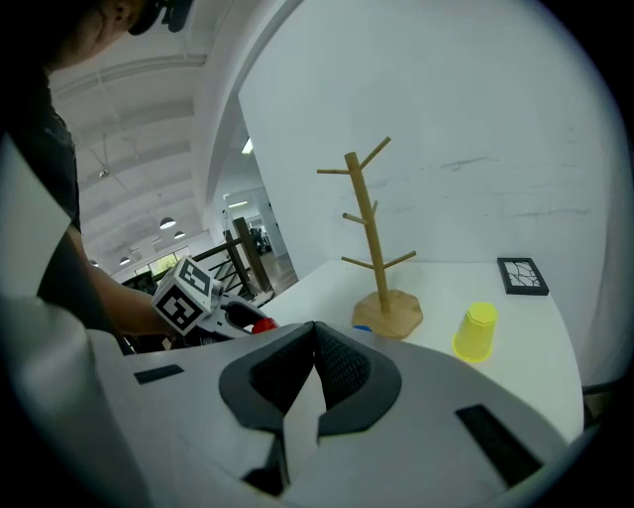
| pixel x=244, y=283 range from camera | 2044 mm. |
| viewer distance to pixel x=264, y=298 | 2196 mm. |
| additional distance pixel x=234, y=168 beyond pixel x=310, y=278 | 2870 mm. |
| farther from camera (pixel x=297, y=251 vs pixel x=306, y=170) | Pixel x=297, y=251. |
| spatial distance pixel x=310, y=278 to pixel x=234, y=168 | 4368 mm. |
